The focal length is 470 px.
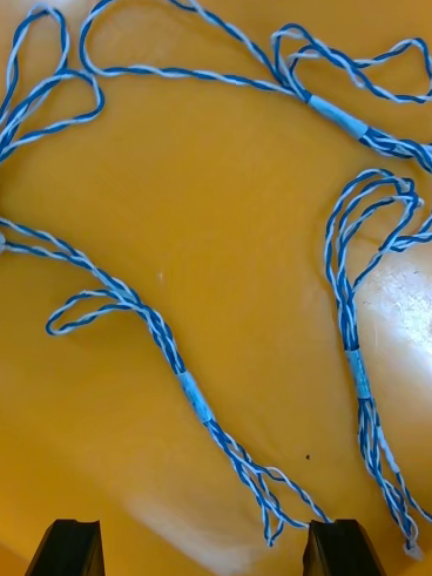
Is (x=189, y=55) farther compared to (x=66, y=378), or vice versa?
(x=66, y=378)

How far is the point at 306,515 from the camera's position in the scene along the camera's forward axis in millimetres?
181

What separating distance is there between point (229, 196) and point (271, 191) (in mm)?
14

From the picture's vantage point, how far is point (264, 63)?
5.47 inches

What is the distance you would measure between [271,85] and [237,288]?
63mm

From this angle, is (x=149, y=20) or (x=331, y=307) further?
(x=331, y=307)

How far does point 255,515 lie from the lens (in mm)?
180

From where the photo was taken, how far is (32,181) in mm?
145

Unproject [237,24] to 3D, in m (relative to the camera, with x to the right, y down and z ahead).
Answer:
(0.006, -0.077, 0.137)

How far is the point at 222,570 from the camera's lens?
186mm

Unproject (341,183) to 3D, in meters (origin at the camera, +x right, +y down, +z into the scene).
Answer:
(0.040, -0.033, 0.150)

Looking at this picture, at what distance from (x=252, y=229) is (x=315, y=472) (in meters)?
0.097

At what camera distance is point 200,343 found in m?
0.161

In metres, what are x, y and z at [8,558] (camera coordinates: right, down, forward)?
(-0.082, 0.107, 0.175)

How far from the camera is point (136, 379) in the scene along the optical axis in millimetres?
163

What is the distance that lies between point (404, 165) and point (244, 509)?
13.9 centimetres

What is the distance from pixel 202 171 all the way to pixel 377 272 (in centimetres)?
6.7

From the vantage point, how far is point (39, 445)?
0.166m

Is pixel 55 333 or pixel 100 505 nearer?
pixel 55 333

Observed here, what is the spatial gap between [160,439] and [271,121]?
11.6 cm

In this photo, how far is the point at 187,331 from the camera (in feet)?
0.524
